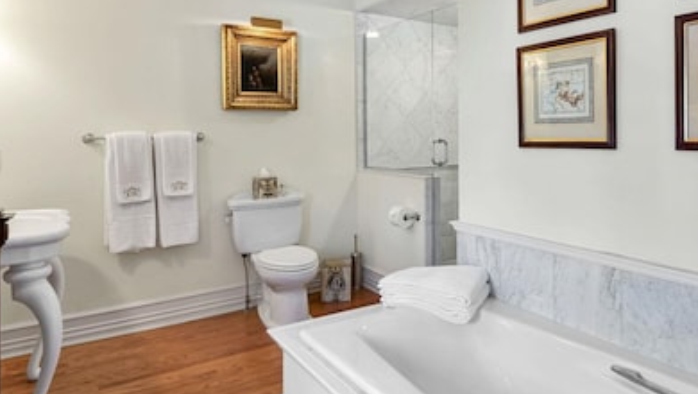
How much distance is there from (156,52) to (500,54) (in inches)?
80.4

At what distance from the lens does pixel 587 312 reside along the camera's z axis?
1.82 m

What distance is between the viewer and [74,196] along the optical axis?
3.10 m

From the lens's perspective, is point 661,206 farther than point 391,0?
No

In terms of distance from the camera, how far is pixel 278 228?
3463mm

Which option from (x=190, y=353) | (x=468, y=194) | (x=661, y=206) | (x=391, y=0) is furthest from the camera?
(x=391, y=0)

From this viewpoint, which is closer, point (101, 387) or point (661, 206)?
point (661, 206)

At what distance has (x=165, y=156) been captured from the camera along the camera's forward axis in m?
3.19

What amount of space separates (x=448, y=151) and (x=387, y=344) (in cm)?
211

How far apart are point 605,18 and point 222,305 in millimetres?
2799

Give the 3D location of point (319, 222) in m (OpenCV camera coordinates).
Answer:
(-0.19, 0.18, 3.82)

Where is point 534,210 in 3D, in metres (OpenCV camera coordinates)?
(0.73, 0.05, 2.03)

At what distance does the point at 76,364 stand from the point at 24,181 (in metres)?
0.97

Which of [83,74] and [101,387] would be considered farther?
[83,74]

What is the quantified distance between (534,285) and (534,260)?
3.9 inches

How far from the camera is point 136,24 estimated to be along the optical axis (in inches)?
125

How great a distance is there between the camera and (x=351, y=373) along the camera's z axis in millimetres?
1683

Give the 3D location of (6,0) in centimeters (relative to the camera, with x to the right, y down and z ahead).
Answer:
(-169, -98, 288)

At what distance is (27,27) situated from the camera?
2.93 metres

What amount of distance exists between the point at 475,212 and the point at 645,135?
884 millimetres

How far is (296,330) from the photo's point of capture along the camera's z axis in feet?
6.79

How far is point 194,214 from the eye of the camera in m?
3.30

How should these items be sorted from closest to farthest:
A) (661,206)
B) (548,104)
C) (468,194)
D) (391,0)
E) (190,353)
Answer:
(661,206)
(548,104)
(468,194)
(190,353)
(391,0)
